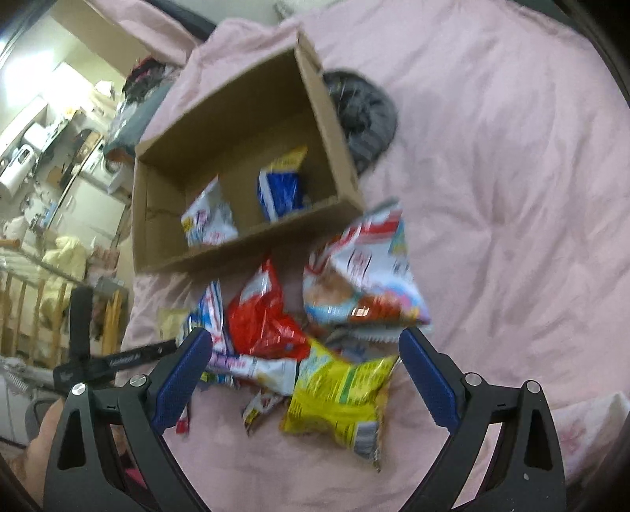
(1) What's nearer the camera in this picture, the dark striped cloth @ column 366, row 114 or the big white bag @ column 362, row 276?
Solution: The big white bag.
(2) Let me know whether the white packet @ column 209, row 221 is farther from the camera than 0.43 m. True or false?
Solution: False.
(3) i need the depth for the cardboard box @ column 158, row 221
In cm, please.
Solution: 31.0 cm.
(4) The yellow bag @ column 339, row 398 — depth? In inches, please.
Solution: 5.4 in.
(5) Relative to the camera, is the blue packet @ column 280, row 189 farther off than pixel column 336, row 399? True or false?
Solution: True.
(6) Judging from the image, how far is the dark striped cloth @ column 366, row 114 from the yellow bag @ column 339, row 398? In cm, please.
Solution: 29.3 cm.
